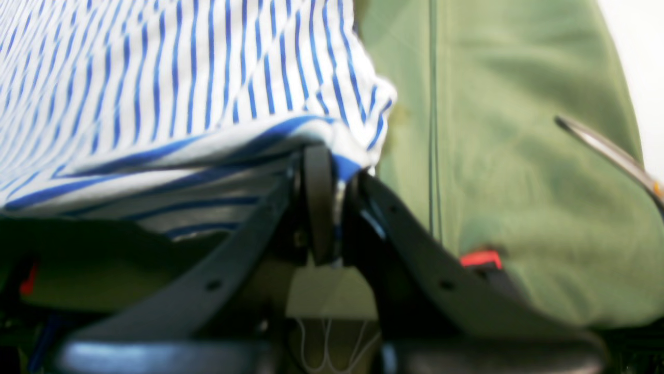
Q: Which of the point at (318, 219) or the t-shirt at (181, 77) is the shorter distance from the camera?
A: point at (318, 219)
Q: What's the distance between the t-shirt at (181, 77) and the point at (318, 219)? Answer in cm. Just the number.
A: 24.5
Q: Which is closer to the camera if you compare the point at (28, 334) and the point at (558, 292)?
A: point at (558, 292)
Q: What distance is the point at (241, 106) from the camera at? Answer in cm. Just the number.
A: 25.0
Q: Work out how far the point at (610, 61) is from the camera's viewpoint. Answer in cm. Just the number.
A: 26.2
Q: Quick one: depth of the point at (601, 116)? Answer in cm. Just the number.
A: 24.9
